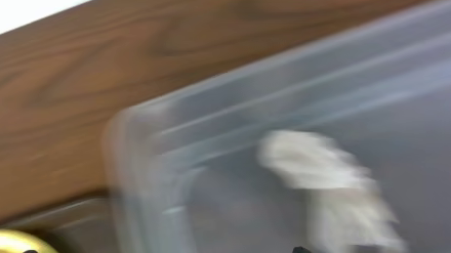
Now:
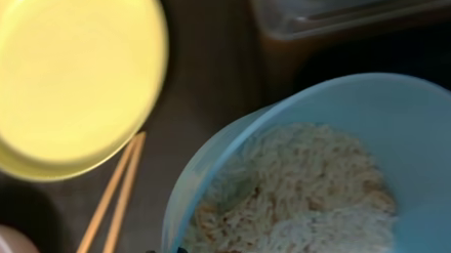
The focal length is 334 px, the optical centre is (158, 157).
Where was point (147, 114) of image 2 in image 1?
out of view
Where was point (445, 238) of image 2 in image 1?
out of view
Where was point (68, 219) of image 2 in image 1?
out of view
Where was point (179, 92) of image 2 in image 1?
out of view
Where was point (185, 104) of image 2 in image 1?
out of view
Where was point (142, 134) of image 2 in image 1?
out of view
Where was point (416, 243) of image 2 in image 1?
out of view
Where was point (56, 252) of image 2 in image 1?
out of view
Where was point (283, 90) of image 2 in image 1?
out of view
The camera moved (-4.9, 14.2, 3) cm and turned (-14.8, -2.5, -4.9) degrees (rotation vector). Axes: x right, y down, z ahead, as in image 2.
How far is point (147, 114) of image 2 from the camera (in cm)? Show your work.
Match in image 1: out of view, so can't triangulate
Depth ≈ 23.7 cm
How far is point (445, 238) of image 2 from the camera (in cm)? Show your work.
Match in image 1: out of view, so can't triangulate
Depth ≈ 10.7 cm
